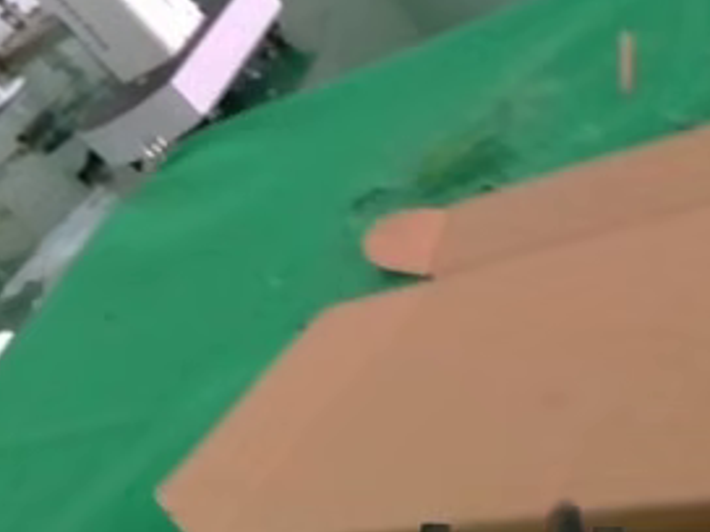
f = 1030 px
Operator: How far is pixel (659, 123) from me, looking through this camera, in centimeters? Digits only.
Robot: 44.9
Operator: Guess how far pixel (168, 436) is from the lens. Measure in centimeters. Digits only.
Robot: 54.2
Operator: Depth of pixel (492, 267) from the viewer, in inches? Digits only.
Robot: 17.7
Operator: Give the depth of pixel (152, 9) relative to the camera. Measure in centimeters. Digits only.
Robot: 308.8
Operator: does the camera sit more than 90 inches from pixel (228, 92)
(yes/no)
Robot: Yes.
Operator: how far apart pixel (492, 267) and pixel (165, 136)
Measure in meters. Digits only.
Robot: 2.725
